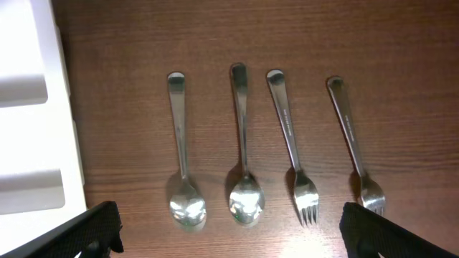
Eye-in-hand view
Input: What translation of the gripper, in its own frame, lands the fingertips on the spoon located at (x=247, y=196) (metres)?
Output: The fingertips will meet the spoon located at (x=247, y=196) after a gripper-frame move of 0.023 metres to the right, 0.111 metres down and 0.140 metres forward.
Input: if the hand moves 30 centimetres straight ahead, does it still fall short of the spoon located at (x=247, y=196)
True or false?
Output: False.
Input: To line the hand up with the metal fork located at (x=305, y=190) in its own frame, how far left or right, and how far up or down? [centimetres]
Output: The alignment correction needed for the metal fork located at (x=305, y=190) in the tool frame is 9.0 centimetres to the right and 10.8 centimetres down.
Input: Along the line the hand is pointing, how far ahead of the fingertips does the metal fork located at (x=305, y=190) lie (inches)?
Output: 5.7 inches in the pointing direction.
